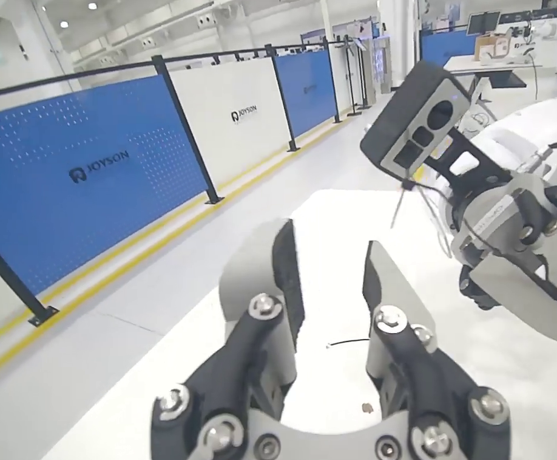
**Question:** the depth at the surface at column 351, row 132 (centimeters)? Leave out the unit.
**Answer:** 379.6

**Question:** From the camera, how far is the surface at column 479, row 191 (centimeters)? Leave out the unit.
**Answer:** 21.0

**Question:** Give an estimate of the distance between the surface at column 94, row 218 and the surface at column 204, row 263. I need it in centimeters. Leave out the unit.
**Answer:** 79.0

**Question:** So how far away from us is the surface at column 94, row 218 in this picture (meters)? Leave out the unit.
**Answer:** 2.032

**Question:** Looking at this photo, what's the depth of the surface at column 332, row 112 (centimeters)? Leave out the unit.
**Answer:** 426.6

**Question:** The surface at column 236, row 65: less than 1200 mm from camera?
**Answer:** Nope.

